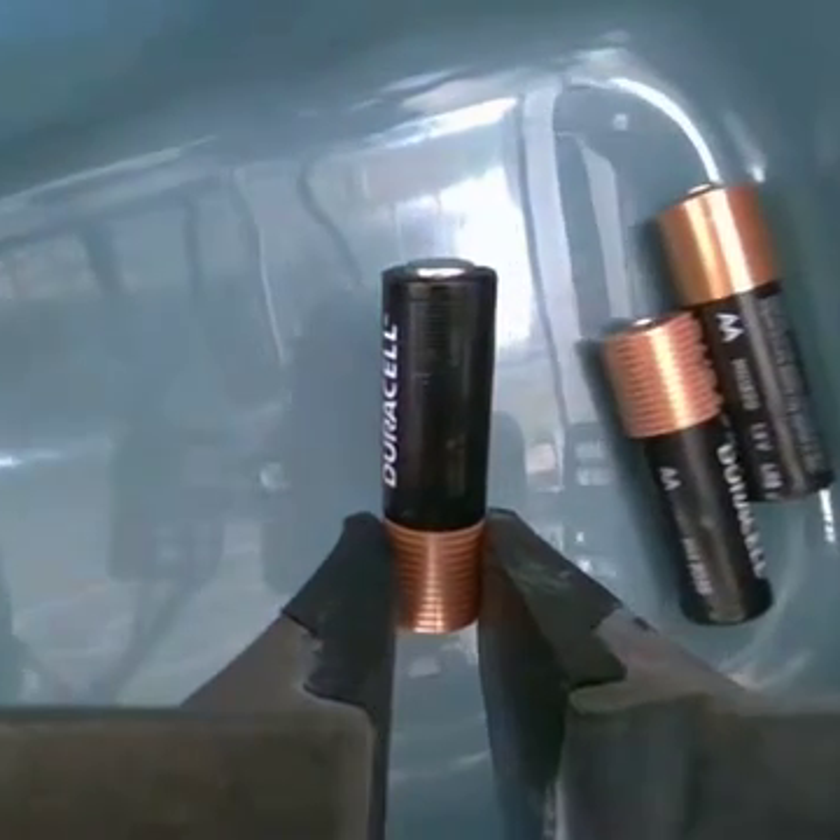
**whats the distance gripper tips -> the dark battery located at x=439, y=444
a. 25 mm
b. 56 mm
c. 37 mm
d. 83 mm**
a

